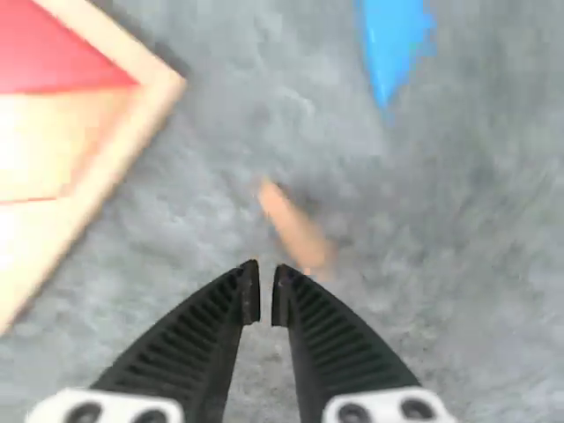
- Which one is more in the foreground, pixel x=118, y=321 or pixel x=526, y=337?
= pixel x=118, y=321
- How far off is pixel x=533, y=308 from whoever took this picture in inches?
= 7.7
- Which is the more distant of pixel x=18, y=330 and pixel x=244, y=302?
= pixel x=18, y=330
